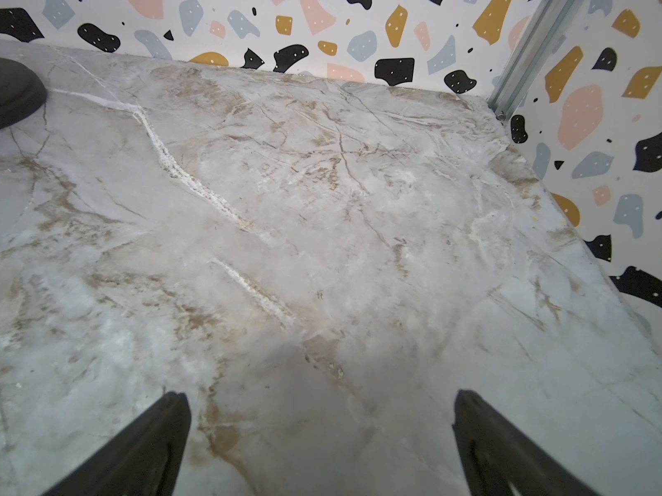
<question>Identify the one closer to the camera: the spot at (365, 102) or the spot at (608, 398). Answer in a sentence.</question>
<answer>Comparing the spot at (365, 102) with the spot at (608, 398), the nearer to the camera is the spot at (608, 398).</answer>
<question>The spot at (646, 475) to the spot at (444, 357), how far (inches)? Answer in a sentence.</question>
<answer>In the real scene, the spot at (646, 475) and the spot at (444, 357) are separated by 4.3 inches, point to point.</answer>
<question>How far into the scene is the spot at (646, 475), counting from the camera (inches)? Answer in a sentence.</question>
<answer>The depth of the spot at (646, 475) is 6.0 inches.</answer>
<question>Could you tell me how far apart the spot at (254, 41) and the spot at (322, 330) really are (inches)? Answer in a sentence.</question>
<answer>Measured in 3D, the distance from the spot at (254, 41) to the spot at (322, 330) is 14.9 inches.</answer>
